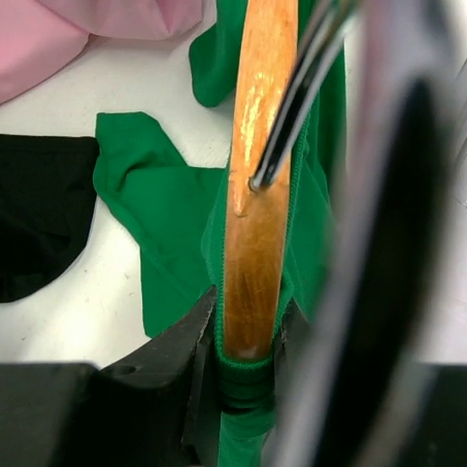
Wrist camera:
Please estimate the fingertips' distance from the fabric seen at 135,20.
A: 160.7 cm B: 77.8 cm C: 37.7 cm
C
